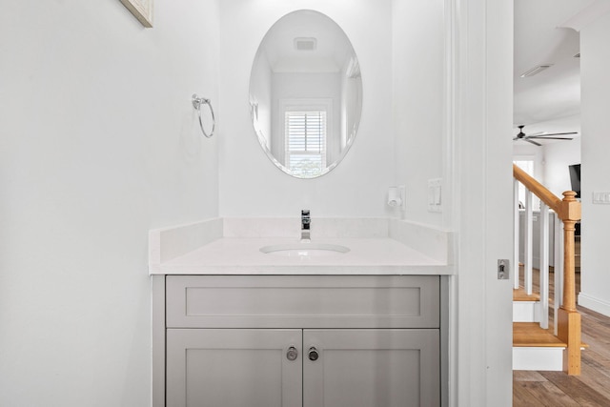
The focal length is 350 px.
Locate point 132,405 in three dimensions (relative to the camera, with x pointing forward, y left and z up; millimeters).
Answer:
(976, 477, -560)

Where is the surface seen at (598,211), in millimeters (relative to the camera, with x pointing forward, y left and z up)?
(2986, -2485, -65)

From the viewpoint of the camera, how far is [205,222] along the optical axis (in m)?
1.54

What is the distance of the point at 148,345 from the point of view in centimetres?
106

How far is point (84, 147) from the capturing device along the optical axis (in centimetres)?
76

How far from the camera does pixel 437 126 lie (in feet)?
4.04

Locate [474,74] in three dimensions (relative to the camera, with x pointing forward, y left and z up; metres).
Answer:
(1.03, -0.49, 0.38)

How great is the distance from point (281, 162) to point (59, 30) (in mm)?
1238

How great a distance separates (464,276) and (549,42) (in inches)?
136

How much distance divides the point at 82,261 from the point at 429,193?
1102mm

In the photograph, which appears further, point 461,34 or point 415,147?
point 415,147

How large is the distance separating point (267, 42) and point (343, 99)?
19.9 inches

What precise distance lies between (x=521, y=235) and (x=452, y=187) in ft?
15.9

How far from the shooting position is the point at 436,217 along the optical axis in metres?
1.26

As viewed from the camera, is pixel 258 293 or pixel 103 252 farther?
pixel 258 293

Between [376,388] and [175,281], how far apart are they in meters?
0.70

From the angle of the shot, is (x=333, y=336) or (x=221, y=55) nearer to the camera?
(x=333, y=336)

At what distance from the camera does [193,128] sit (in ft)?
4.71

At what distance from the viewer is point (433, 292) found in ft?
3.61

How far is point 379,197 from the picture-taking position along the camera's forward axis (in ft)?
6.11

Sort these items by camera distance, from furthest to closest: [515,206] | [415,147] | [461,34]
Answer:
[515,206] > [415,147] > [461,34]

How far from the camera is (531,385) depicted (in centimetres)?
189

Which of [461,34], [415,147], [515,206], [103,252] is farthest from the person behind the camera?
[515,206]
